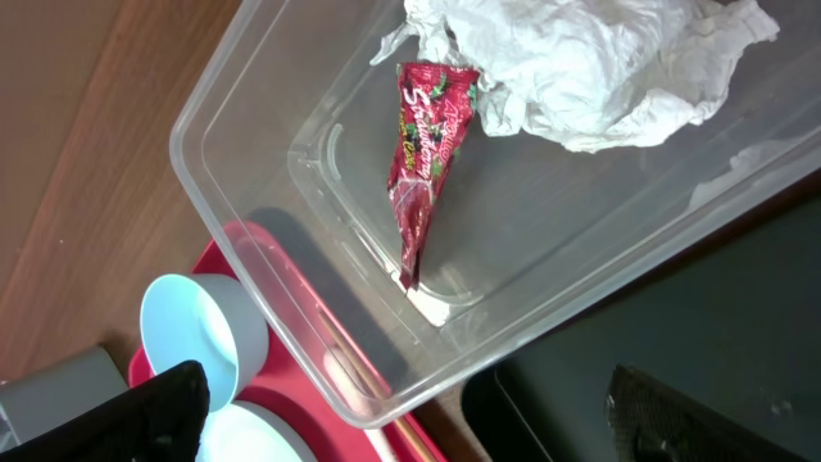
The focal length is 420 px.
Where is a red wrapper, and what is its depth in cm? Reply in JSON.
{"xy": [438, 87], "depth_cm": 22.7}
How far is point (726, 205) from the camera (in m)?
0.12
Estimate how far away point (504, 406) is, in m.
0.26
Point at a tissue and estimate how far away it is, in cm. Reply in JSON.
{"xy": [606, 69], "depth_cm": 15.2}
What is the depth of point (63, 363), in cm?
45.8
